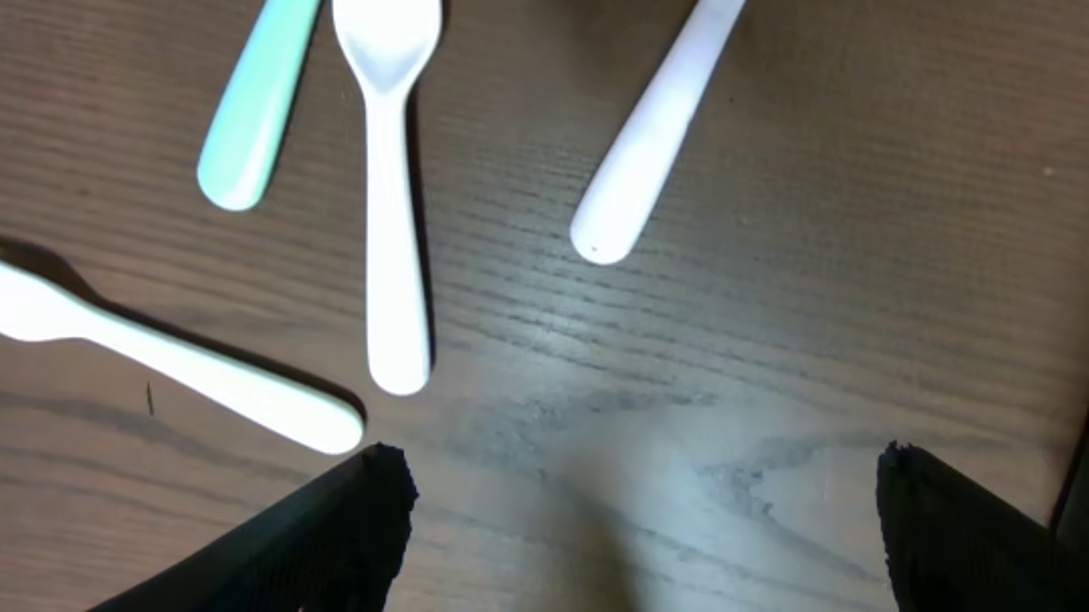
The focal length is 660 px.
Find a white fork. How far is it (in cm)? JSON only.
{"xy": [681, 87], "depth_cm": 20.3}
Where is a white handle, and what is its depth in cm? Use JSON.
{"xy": [168, 360], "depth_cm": 23.5}
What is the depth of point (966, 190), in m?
0.213
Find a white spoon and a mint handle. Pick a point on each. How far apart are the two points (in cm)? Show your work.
White spoon: pixel (386, 126), depth ≈ 20.5 cm
Mint handle: pixel (267, 77), depth ≈ 20.3 cm
Difference across the image ≈ 4.0 cm
Depth difference = 20.5 - 20.3 = 0.2 cm
Total distance = √(difference across the image² + depth difference²) = √(4.0² + 0.2²) = 4.0 cm
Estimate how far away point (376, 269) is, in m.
0.221
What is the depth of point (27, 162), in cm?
22.0
